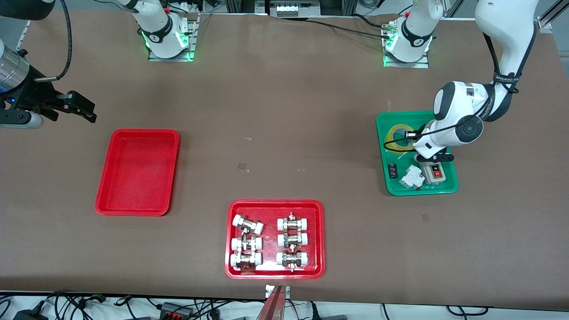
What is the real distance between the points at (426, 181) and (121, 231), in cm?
111.3
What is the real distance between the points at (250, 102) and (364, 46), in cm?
56.9
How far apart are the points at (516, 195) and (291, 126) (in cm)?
87.2
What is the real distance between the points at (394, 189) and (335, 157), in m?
0.244
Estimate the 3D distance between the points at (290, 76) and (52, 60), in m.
1.049
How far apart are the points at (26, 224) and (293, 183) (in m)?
0.973
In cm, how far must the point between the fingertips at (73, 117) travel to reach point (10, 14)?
27.9
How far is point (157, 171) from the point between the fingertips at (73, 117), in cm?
43.9
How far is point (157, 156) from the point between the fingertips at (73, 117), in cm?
44.3
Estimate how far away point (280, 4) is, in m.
2.186
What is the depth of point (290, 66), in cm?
124.5
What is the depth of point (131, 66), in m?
1.262
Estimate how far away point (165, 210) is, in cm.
104.2
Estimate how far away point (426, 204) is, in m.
1.061
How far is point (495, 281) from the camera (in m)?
0.980
